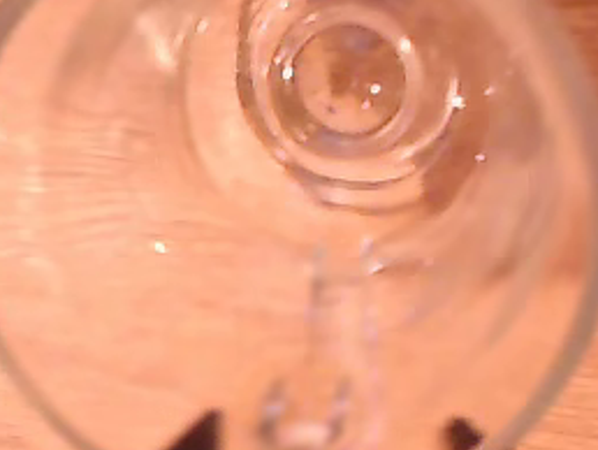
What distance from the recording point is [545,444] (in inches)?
8.64

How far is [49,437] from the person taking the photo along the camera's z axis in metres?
0.235

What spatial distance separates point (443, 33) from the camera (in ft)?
0.647

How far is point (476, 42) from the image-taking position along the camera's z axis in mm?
197

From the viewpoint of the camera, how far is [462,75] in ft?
0.655

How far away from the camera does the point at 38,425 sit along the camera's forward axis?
23.4cm
